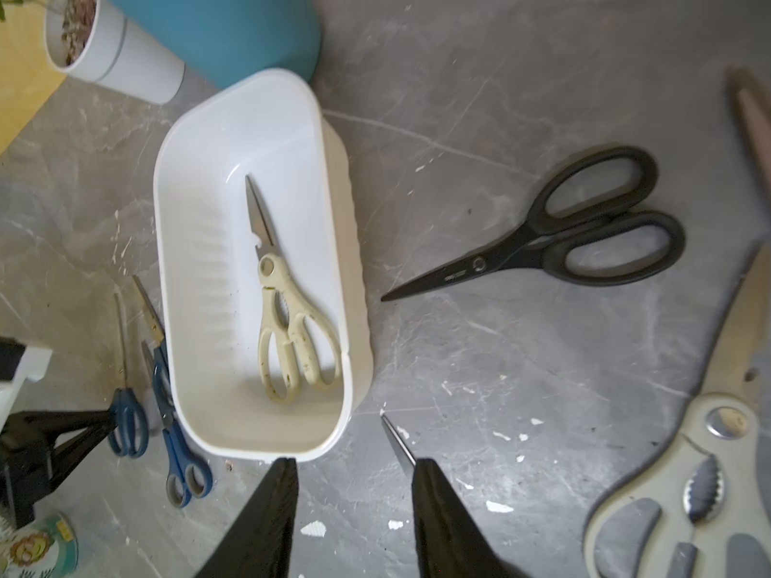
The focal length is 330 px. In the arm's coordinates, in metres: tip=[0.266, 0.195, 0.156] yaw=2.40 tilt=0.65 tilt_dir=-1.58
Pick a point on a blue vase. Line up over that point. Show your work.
Blue vase: pixel (233, 39)
Going straight down, the gripper lands at: (443, 367)
Gap right in the image ≈ -0.121 m
Gap up in the image ≈ 0.204 m
Image right, in the arm's axes = (cos(yaw), sin(yaw)) = (cos(2.40), sin(2.40)) = (-0.737, 0.675)
Image up, in the arm's axes = (-sin(yaw), cos(yaw)) = (-0.675, -0.737)
Move = gap right × image right + gap up × image up = -0.121 × (-0.737, 0.675) + 0.204 × (-0.675, -0.737) = (-0.049, -0.232) m
Target = tip + move = (0.266, 0.195) + (-0.049, -0.232) = (0.217, -0.037) m
Distance to move = √((-0.049)² + (-0.232)²) = 0.237 m
Lined up already (within 0.02 m)? 0.237 ≥ 0.02, so no
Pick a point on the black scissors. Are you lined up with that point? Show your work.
Black scissors: pixel (599, 221)
Going straight down, the gripper lands at: (443, 367)
Gap right in the image ≈ 0.089 m
Gap up in the image ≈ 0.090 m
Image right, in the arm's axes = (cos(yaw), sin(yaw)) = (cos(2.40), sin(2.40)) = (-0.737, 0.675)
Image up, in the arm's axes = (-sin(yaw), cos(yaw)) = (-0.675, -0.737)
Move = gap right × image right + gap up × image up = 0.089 × (-0.737, 0.675) + 0.090 × (-0.675, -0.737) = (-0.126, -0.006) m
Target = tip + move = (0.266, 0.195) + (-0.126, -0.006) = (0.140, 0.189) m
Distance to move = √((-0.126)² + (-0.006)²) = 0.126 m
Lined up (within 0.02 m)? 0.126 ≥ 0.02, so no
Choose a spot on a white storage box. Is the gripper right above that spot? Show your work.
White storage box: pixel (259, 129)
Going straight down, the gripper lands at: (443, 367)
Gap right in the image ≈ -0.144 m
Gap up in the image ≈ 0.175 m
Image right, in the arm's axes = (cos(yaw), sin(yaw)) = (cos(2.40), sin(2.40)) = (-0.737, 0.675)
Image up, in the arm's axes = (-sin(yaw), cos(yaw)) = (-0.675, -0.737)
Move = gap right × image right + gap up × image up = -0.144 × (-0.737, 0.675) + 0.175 × (-0.675, -0.737) = (-0.012, -0.226) m
Target = tip + move = (0.266, 0.195) + (-0.012, -0.226) = (0.254, -0.031) m
Distance to move = √((-0.012)² + (-0.226)²) = 0.226 m
Lined up (within 0.02 m)? 0.226 ≥ 0.02, so no
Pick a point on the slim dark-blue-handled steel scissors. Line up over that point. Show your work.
Slim dark-blue-handled steel scissors: pixel (188, 482)
Going straight down, the gripper lands at: (443, 367)
Gap right in the image ≈ -0.257 m
Gap up in the image ≈ -0.137 m
Image right, in the arm's axes = (cos(yaw), sin(yaw)) = (cos(2.40), sin(2.40)) = (-0.737, 0.675)
Image up, in the arm's axes = (-sin(yaw), cos(yaw)) = (-0.675, -0.737)
Move = gap right × image right + gap up × image up = -0.257 × (-0.737, 0.675) + (-0.137) × (-0.675, -0.737) = (0.282, -0.073) m
Target = tip + move = (0.266, 0.195) + (0.282, -0.073) = (0.548, 0.122) m
Distance to move = √(0.282² + (-0.073)²) = 0.291 m
Lined up already (within 0.02 m)? 0.291 ≥ 0.02, so no
